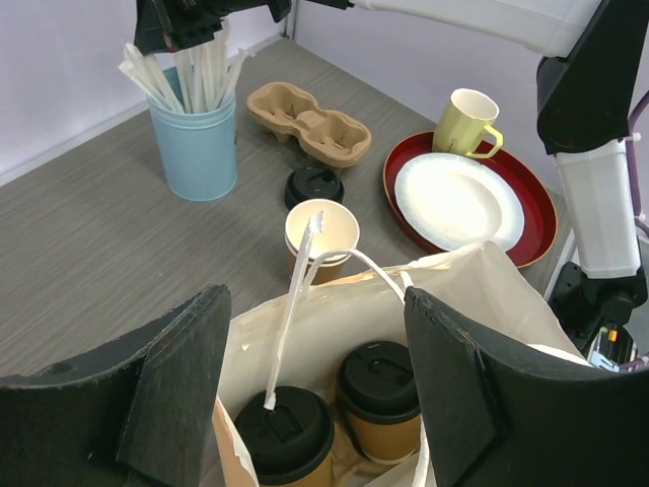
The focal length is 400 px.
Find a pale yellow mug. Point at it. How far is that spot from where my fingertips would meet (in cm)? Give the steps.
Where the fingertips would meet: at (316, 294), depth ~ 14.9 cm
Pale yellow mug: at (470, 116), depth ~ 62.6 cm
Ahead = object depth - fingertip depth = 62.6 - 14.9 = 47.7 cm
Right of the fingertips ~ 23.2 cm
Down from the fingertips ~ -22.3 cm
Straight-line distance = sqrt(ahead**2 + right**2 + down**2) = sqrt(47.7**2 + 23.2**2 + (-22.3)**2) = 57.5 cm
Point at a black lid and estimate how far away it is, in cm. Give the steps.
Position in the image: (377, 390)
Edge pixels: (368, 343), (383, 424)
Span in pixels = sqrt((383 - 368)**2 + (424 - 343)**2) = 82 px
Actual span ~ 7.6 cm
Depth = focal length * actual span / span in pixels = 400 * 7.6 / 82 = 37.1 cm
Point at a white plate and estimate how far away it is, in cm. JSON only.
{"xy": [453, 200], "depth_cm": 64.3}
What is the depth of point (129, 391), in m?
0.072
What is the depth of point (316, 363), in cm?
36.9
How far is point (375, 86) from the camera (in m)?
0.874
